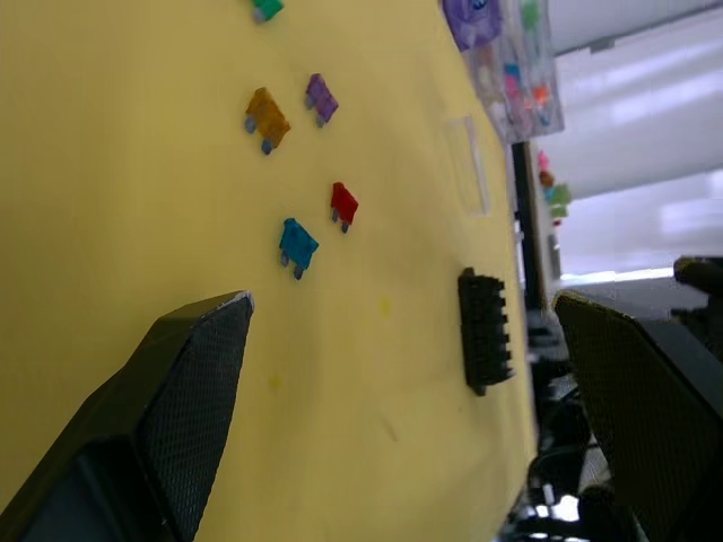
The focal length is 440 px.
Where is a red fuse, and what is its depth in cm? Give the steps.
Location: (345, 206)
Edges: (344, 185), (344, 232)
Span in pixels = 232 - 185 = 47 px
Real span ~ 2.1 cm
Depth = focal length * real span / span in pixels = 440 * 2.1 / 47 = 19.7 cm
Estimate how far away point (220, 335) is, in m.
0.085
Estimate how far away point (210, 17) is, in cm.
14.0
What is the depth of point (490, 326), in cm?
35.9
